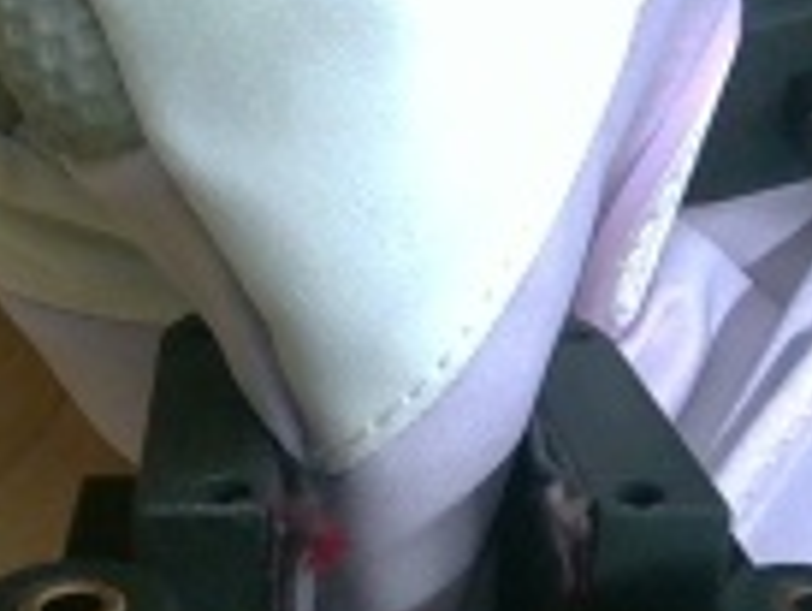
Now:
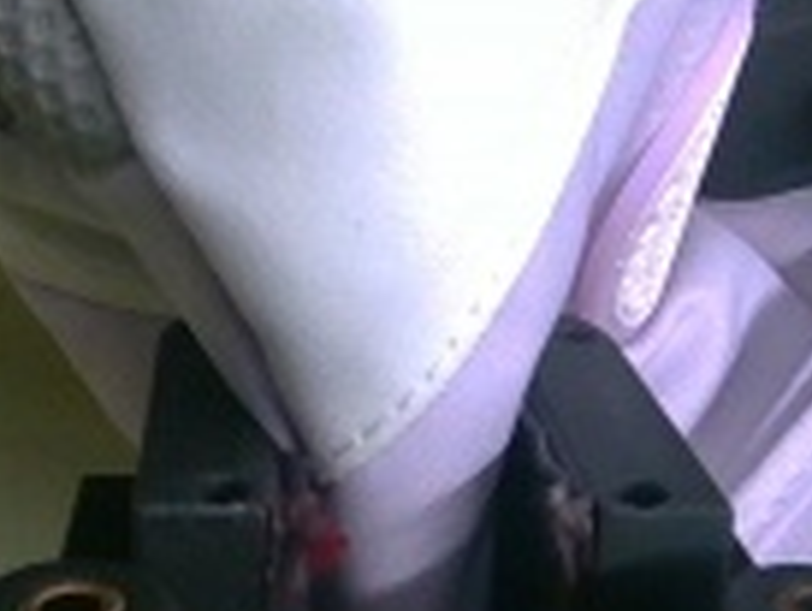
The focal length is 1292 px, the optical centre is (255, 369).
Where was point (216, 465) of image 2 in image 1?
on the gripper
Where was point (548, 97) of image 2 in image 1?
moved
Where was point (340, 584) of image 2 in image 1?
moved
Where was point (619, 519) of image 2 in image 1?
on the gripper
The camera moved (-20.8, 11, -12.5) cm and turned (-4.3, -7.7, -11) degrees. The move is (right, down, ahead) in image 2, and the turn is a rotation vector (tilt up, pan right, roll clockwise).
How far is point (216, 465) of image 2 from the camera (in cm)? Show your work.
In image 1: it moves with the camera, so can't triangulate
Depth by eye ≈ 8.0 cm
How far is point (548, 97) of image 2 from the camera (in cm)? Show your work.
In image 1: it moved, so can't triangulate
Depth by eye ≈ 8.0 cm
